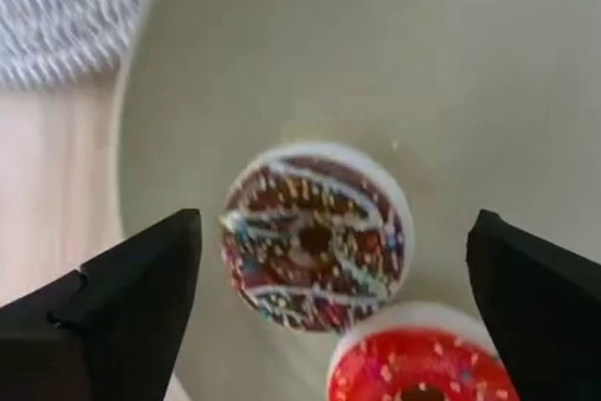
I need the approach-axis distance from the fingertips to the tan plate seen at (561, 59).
About 2.1cm along the axis.

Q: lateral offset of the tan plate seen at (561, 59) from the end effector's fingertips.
Maybe 5.4cm right.

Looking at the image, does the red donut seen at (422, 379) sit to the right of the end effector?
Yes

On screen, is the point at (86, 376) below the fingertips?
Yes.

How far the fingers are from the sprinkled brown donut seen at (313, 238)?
Around 1.1cm, I'd say.

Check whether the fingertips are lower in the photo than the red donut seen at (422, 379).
No.

